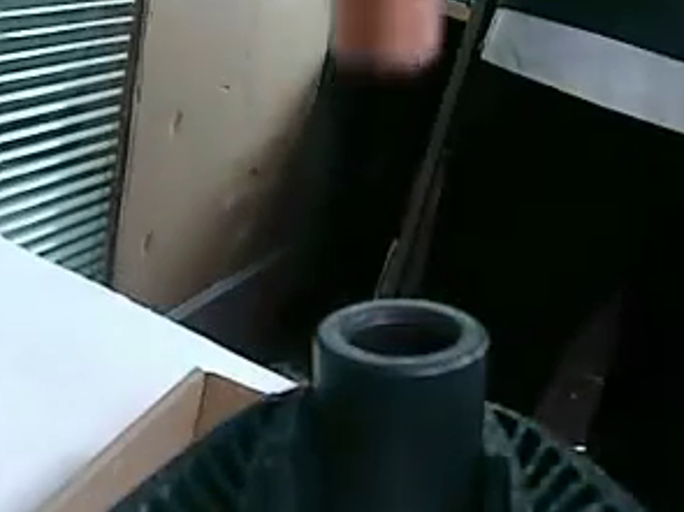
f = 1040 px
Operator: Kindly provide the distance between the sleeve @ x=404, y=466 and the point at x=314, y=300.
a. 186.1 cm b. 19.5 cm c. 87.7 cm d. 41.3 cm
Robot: a.
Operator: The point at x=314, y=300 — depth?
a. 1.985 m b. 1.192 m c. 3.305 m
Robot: a.
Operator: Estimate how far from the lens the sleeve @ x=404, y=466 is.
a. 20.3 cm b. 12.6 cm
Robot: b.
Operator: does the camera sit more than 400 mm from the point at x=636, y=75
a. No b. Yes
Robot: b.
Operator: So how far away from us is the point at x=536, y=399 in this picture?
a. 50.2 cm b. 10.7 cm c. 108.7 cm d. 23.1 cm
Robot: c.
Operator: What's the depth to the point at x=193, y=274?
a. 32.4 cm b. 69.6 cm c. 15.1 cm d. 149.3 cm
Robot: d.
